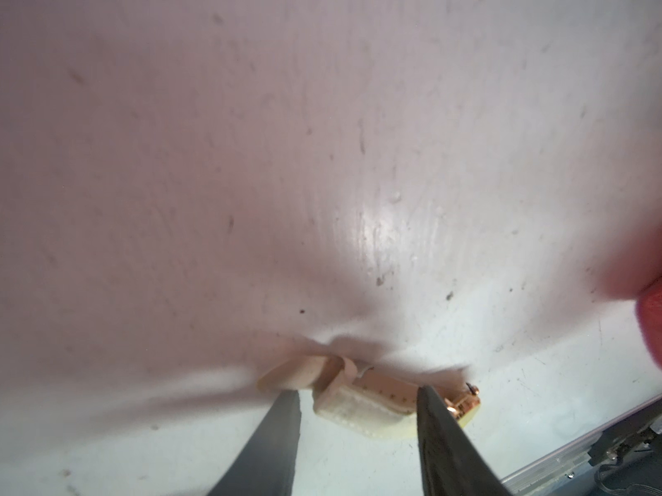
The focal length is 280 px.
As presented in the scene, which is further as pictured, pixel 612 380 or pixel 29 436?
pixel 612 380

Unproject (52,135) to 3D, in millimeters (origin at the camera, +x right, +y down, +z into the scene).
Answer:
(-45, -17, 50)

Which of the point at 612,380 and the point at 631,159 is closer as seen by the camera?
the point at 631,159

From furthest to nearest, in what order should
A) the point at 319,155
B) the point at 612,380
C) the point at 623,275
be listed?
the point at 612,380 > the point at 623,275 > the point at 319,155

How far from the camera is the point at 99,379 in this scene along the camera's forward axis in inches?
3.03

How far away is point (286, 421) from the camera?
80 mm

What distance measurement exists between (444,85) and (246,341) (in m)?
0.081

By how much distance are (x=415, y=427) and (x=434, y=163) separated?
87 mm

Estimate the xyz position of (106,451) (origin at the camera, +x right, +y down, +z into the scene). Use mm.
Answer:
(-66, 57, 90)

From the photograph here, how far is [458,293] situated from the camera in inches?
3.79

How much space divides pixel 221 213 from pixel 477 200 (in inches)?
2.67

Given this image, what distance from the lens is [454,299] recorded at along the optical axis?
98mm

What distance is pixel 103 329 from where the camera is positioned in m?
0.070

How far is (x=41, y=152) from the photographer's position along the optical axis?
0.051m

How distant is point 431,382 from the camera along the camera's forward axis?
0.406 feet

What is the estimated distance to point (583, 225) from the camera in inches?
3.72

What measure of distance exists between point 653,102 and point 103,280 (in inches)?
6.08

